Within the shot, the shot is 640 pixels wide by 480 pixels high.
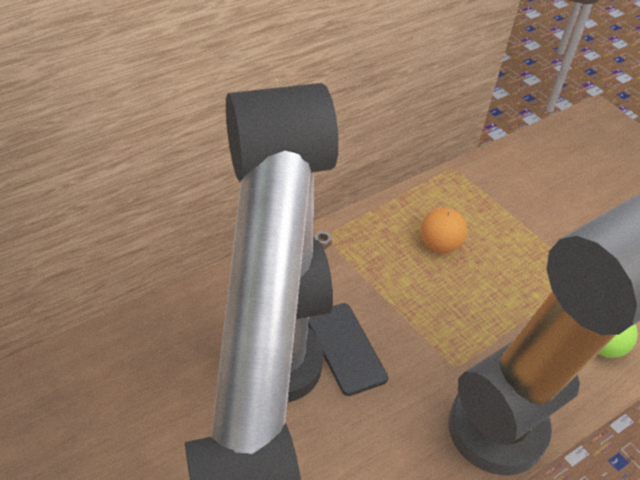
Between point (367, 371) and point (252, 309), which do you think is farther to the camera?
point (367, 371)

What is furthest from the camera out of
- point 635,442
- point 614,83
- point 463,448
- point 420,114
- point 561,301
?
point 614,83

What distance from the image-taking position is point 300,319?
3.147 feet

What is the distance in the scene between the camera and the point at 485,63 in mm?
1746

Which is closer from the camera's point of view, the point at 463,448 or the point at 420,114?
the point at 463,448

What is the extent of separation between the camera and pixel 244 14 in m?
1.257

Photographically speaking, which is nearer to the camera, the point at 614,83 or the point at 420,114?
the point at 420,114

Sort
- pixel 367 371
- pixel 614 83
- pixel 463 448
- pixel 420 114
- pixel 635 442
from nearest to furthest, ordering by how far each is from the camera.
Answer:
1. pixel 463 448
2. pixel 367 371
3. pixel 420 114
4. pixel 635 442
5. pixel 614 83

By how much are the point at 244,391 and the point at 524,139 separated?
2.974 ft

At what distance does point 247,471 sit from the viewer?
2.390 ft

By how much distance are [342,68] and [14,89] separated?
0.617 metres

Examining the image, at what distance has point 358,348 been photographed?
1107 millimetres

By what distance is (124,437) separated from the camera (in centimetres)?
100.0

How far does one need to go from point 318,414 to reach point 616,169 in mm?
753

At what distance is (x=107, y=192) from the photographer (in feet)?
4.407

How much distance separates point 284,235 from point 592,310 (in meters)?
0.301

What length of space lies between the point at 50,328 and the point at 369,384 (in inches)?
28.52

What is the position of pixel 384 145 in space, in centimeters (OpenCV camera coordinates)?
(14.4, -21.1, 173.1)

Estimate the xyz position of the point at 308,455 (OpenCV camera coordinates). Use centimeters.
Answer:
(-1.5, 27.8, 100.1)

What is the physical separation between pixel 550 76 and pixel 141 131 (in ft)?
6.734

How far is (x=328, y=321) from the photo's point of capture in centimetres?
113.5

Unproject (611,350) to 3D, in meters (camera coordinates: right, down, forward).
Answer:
(0.413, 0.156, 1.099)

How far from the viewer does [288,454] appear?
741 millimetres
